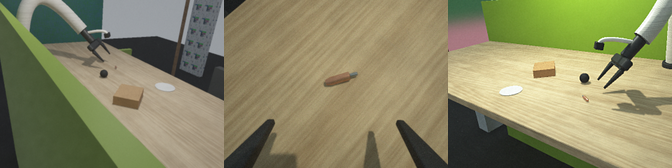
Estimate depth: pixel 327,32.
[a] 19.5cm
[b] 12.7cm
a
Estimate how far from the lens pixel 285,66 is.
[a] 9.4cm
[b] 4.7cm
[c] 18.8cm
c
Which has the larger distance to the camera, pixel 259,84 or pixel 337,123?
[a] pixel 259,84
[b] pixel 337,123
a
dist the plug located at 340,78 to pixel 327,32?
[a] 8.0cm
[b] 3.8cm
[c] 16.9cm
a
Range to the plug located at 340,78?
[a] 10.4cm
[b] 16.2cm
b
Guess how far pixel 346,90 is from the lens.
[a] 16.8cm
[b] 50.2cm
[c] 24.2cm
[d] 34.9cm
a
